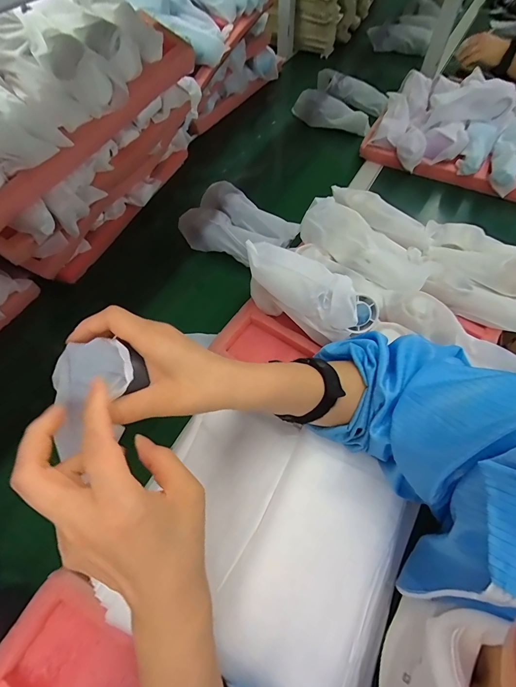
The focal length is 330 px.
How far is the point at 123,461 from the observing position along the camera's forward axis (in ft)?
0.639

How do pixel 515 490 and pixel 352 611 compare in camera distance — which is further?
pixel 352 611

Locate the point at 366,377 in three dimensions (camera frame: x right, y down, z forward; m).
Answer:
(0.113, 0.035, 0.349)

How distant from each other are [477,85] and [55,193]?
2.797 ft

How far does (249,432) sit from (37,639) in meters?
0.285

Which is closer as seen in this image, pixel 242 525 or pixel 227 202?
pixel 242 525

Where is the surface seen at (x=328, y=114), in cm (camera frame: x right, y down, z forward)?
(17.0, -55.0, 79.9)

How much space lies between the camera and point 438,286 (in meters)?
0.481

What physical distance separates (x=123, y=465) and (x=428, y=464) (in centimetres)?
24.6

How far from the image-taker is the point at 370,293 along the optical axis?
48.4 centimetres

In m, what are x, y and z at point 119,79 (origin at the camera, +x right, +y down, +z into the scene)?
(-0.189, -0.359, 0.453)

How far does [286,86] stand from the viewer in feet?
3.292

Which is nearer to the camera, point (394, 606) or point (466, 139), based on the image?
point (394, 606)

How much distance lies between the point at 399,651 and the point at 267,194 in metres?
1.224

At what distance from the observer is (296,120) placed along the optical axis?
86.3cm

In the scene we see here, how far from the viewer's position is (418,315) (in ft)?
1.465

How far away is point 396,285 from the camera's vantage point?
0.477 meters

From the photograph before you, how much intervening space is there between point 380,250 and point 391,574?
407 mm

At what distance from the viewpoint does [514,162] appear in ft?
2.379

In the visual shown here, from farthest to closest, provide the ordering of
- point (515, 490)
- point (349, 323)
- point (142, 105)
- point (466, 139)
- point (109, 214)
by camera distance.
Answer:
point (466, 139), point (109, 214), point (142, 105), point (349, 323), point (515, 490)

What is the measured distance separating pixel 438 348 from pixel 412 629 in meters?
0.251

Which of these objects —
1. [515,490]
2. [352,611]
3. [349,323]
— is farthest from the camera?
[349,323]

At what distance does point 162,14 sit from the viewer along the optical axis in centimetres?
67.3
